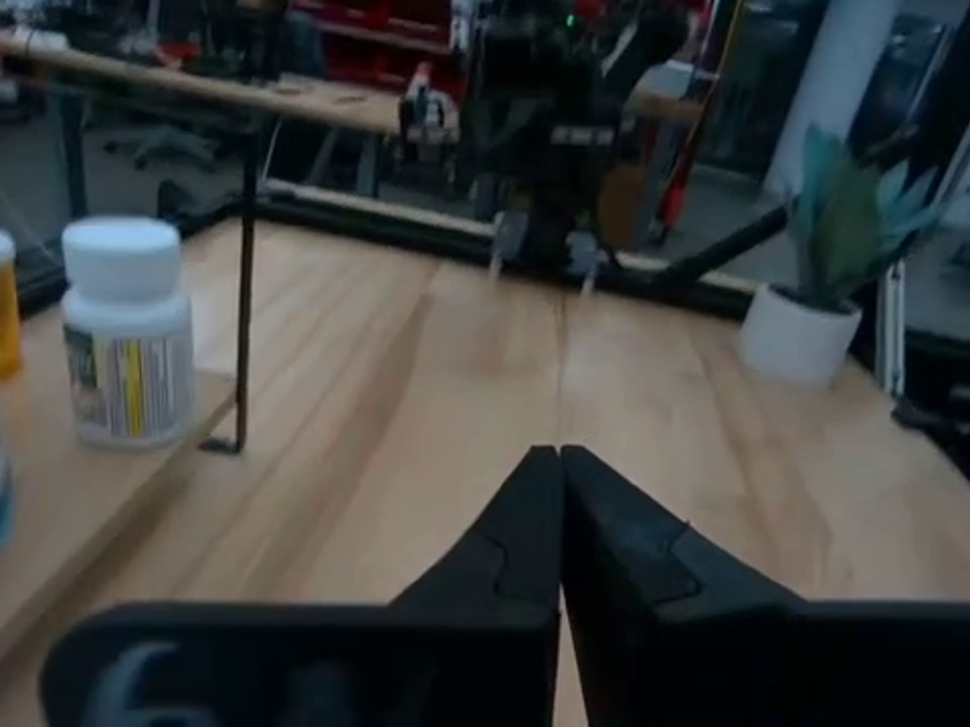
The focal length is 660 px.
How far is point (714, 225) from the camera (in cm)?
375.8
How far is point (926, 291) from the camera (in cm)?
343.4
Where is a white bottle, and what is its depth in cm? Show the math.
Pixel: (126, 305)
Opposite edges: (122, 219), (133, 445)
Span in pixels = sqrt((133 - 122)**2 + (445 - 219)**2) = 226 px
Actual span ~ 9.8 cm
Distance from the camera = focal length * actual span / span in pixels = 660 * 9.8 / 226 = 28.6 cm
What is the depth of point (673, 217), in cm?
377.8
